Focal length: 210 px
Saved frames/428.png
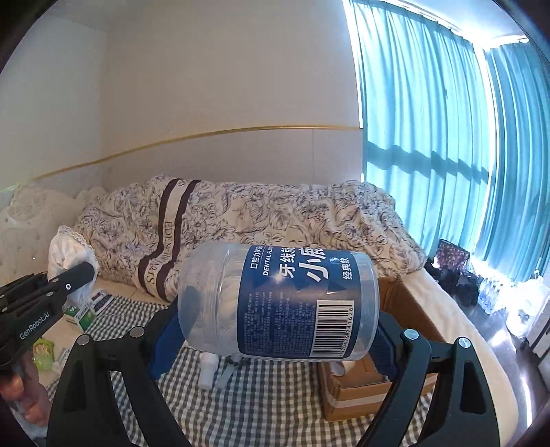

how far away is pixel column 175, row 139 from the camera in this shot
123.4 centimeters
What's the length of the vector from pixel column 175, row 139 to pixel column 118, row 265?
95.3 centimeters
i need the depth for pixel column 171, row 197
88.8 centimeters
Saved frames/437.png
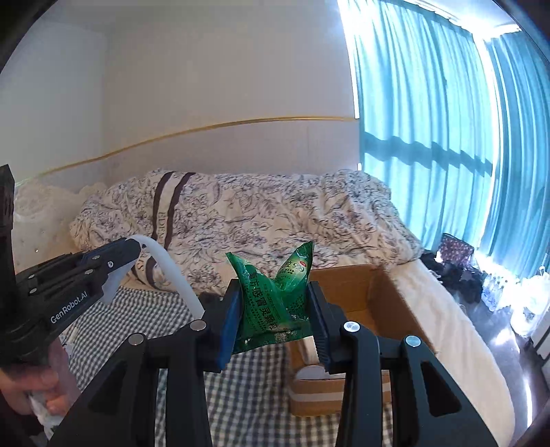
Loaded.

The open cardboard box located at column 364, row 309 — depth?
50.1 centimeters
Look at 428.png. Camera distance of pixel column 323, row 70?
103.6 centimeters
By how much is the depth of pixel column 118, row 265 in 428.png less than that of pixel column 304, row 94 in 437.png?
45.2 centimeters
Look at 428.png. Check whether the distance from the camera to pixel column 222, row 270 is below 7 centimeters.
no
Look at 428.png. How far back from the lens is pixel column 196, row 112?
117.5 centimeters
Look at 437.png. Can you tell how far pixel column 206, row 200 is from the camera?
90.6 centimeters
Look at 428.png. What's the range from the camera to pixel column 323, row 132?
119.7 centimeters
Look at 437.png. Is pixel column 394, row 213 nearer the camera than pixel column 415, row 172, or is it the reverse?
pixel column 394, row 213
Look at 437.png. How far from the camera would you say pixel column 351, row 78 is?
103.1 centimeters
